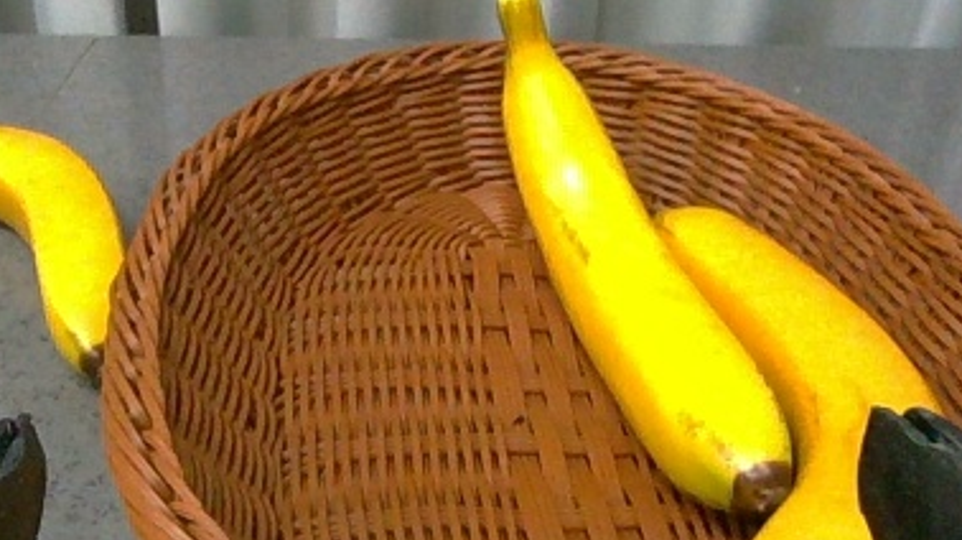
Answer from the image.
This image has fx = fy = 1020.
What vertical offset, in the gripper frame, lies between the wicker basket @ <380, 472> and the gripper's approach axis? Down 146mm.
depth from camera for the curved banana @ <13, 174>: ~410mm.
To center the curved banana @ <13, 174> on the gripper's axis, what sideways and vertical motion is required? Left 141mm, down 123mm.
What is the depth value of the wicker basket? ~298mm.
